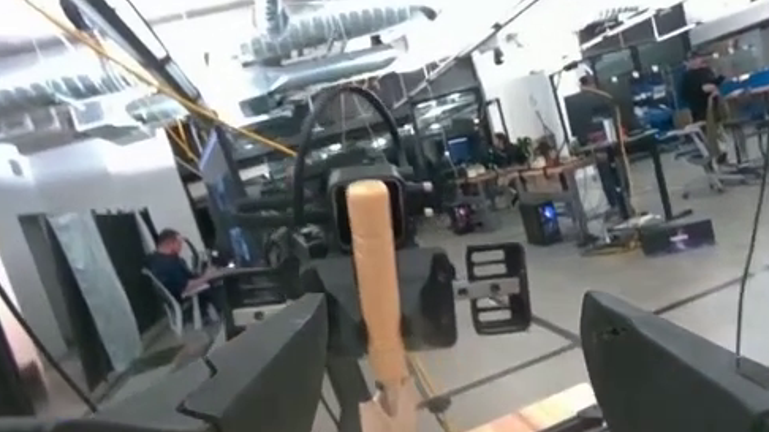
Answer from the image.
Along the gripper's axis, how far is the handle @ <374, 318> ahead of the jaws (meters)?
About 0.098 m, forward only.
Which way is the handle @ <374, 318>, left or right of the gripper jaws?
Left!
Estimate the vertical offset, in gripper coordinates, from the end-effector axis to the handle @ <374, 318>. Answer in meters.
It's 0.060 m down.
